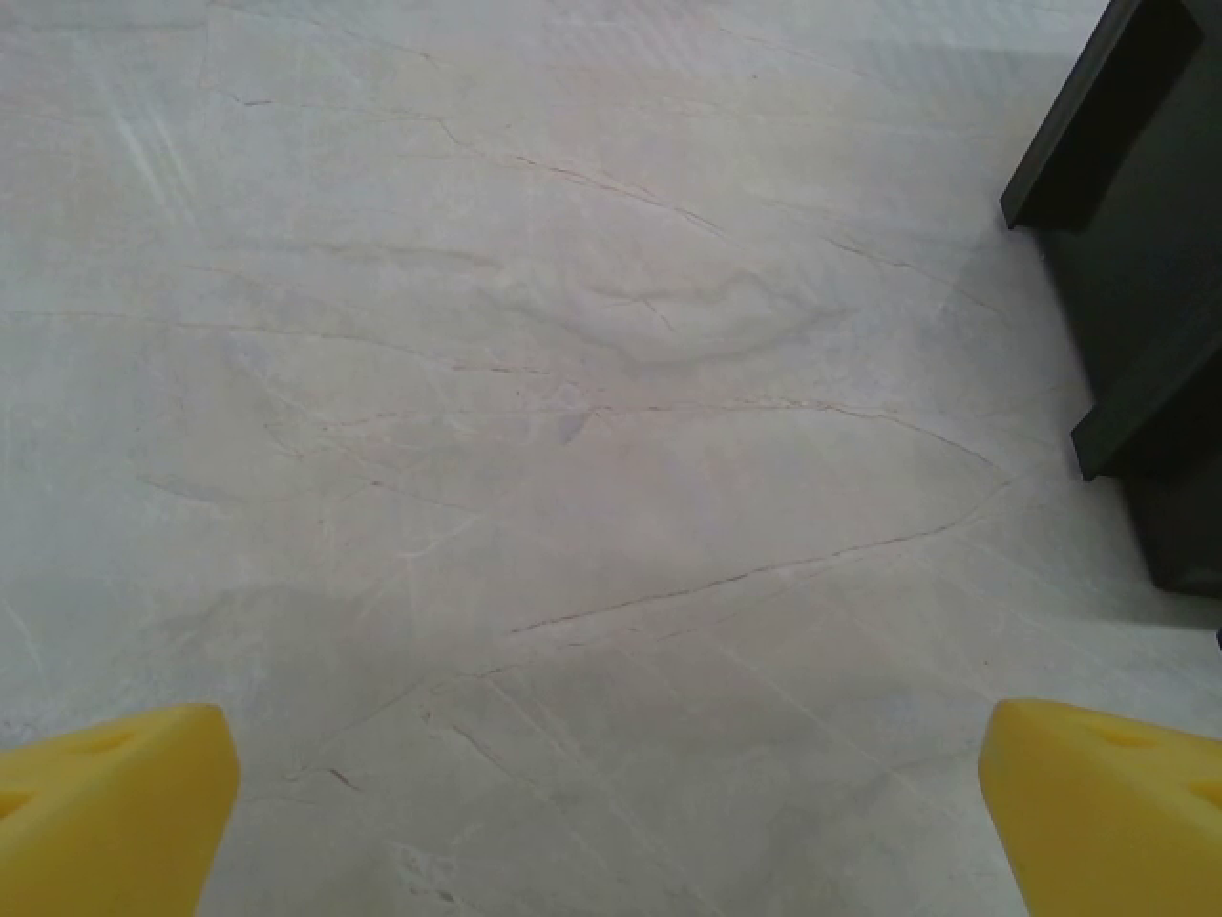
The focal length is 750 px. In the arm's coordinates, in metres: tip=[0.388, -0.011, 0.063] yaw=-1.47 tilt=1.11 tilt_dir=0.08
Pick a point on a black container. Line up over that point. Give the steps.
Black container: at (1142, 287)
Where the gripper would land: (591, 827)
Offset right in the picture ~ 0.126 m
Offset up in the picture ~ 0.107 m
Picture right, in the arm's axes = (cos(yaw), sin(yaw)) = (cos(-1.47), sin(-1.47)) = (0.101, -0.995)
Picture up, in the arm's axes = (-sin(yaw), cos(yaw)) = (0.995, 0.101)
Move = offset right * picture right + offset up * picture up = 0.126 * (0.101, -0.995) + 0.107 * (0.995, 0.101) = (0.119, -0.115) m
New position = tip + move = (0.388, -0.011) + (0.119, -0.115) = (0.507, -0.126) m
Distance to move = sqrt(0.119**2 + (-0.115)**2) = 0.165 m
Already lined up (within 0.02 m)? 0.165 >= 0.02, so no
